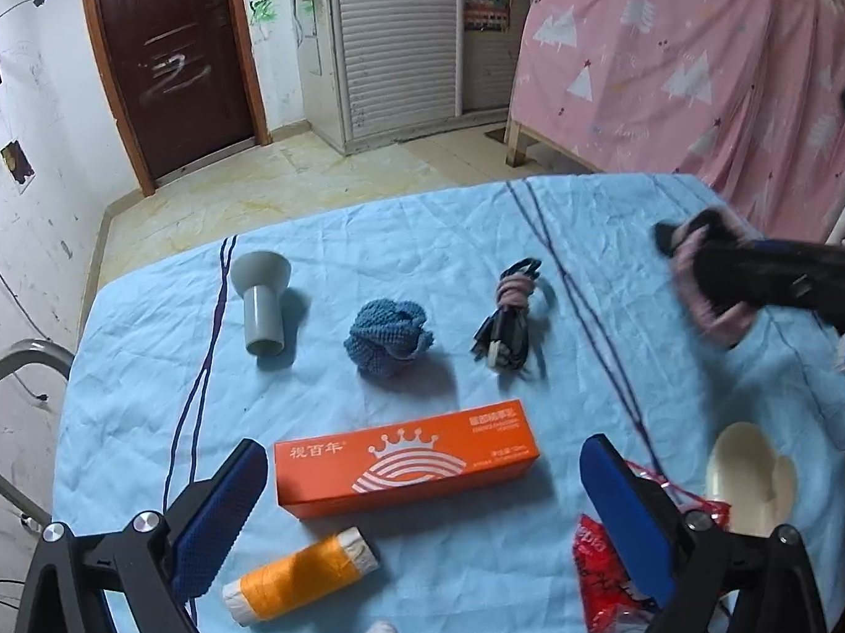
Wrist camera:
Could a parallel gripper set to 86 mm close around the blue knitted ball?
Yes

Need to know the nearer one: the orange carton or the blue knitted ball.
orange carton

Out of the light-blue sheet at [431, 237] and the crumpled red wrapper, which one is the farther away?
light-blue sheet

